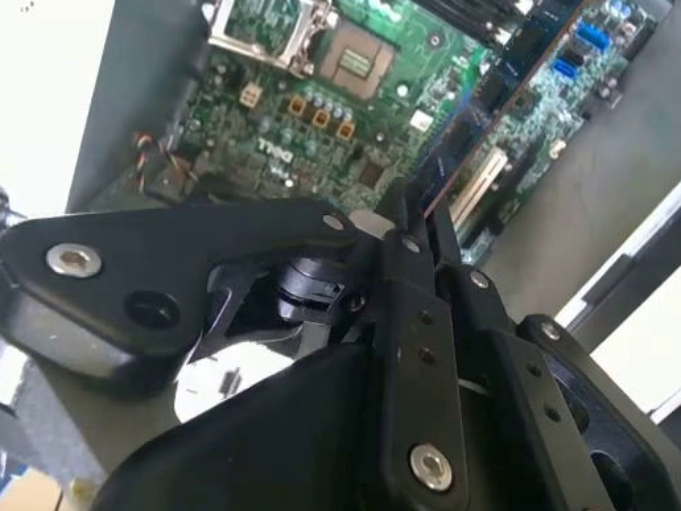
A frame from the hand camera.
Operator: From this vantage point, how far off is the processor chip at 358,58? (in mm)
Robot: 342 mm
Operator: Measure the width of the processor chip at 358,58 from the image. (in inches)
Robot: 1.6 in
